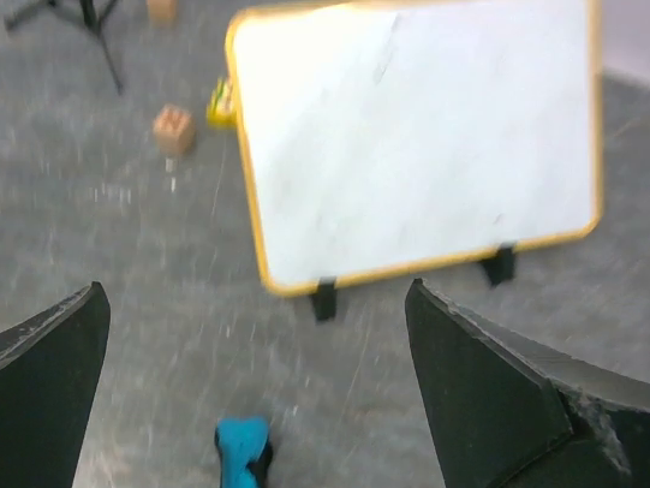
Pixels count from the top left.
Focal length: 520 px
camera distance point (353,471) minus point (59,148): -11.8cm
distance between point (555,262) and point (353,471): 25.7cm
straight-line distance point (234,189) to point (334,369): 19.2cm
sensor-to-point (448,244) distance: 43.9cm
